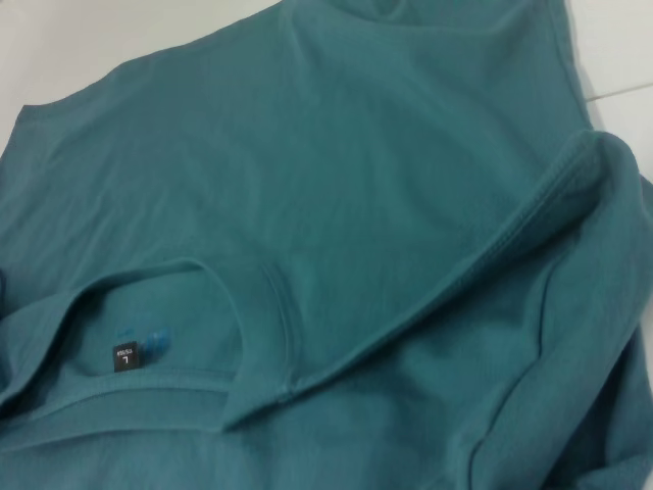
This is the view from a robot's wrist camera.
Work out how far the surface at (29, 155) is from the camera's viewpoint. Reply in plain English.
That's 0.574 m.

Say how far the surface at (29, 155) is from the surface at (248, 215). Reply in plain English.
Somewhere around 0.313 m.

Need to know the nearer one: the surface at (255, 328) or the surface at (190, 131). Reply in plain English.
The surface at (255, 328) is nearer the lens.

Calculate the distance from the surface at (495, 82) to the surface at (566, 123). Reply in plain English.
Roughly 0.054 m in a straight line.

